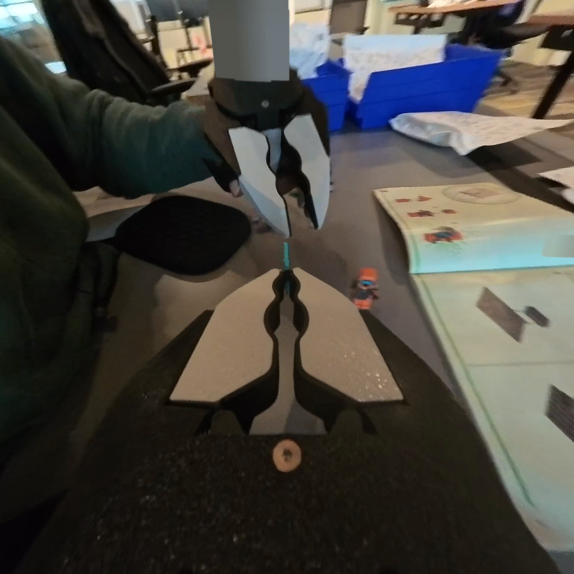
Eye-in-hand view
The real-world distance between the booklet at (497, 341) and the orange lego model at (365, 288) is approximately 0.12 meters.
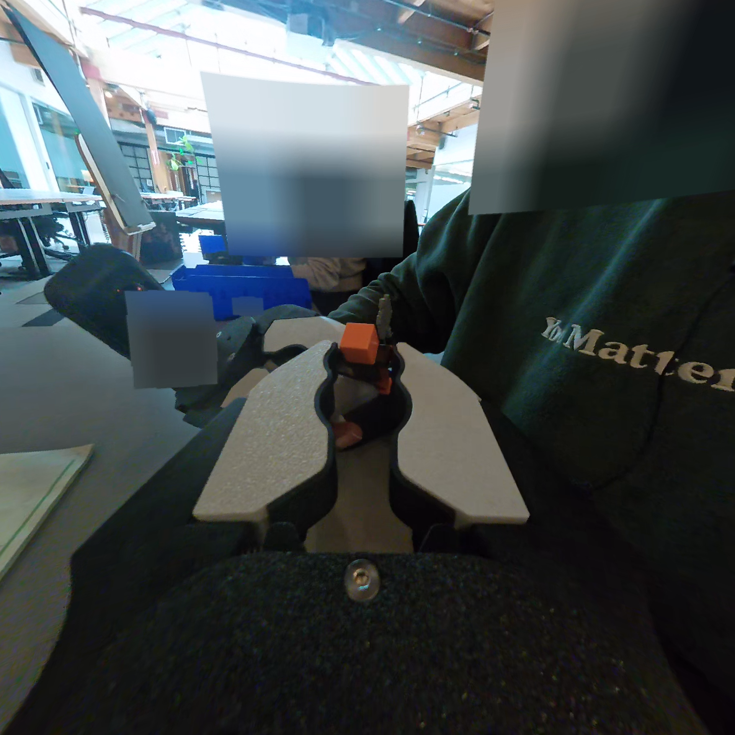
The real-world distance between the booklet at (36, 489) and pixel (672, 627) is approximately 0.44 meters.
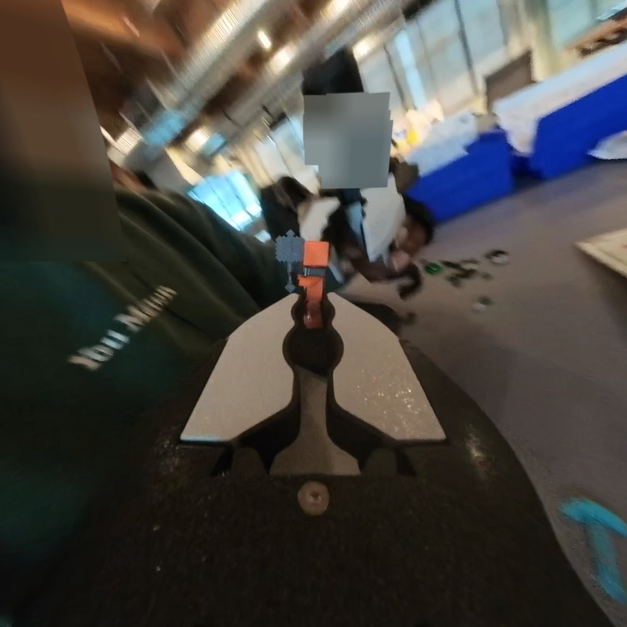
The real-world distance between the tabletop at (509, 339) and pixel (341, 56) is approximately 0.26 meters.
